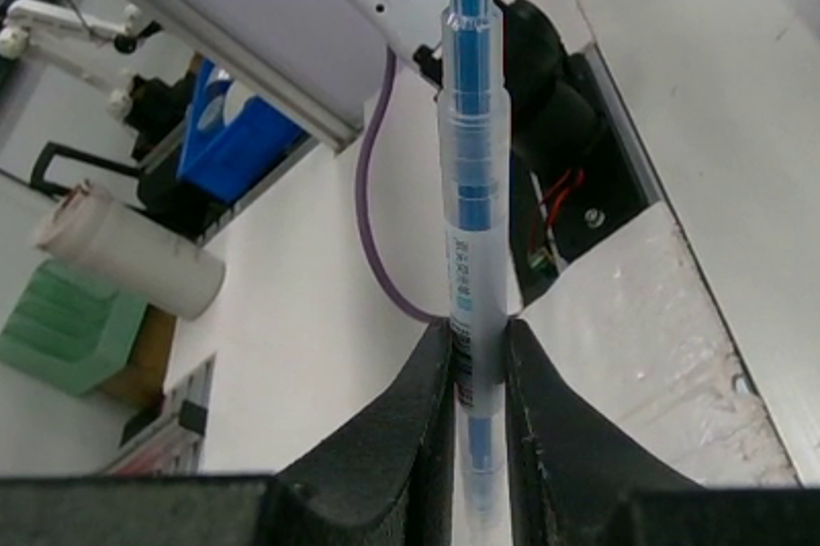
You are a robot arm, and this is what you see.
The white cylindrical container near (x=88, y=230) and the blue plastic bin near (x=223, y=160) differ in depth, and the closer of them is the white cylindrical container.
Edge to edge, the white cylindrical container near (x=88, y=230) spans 7.4 centimeters.
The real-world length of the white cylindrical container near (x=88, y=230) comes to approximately 18.8 centimeters.
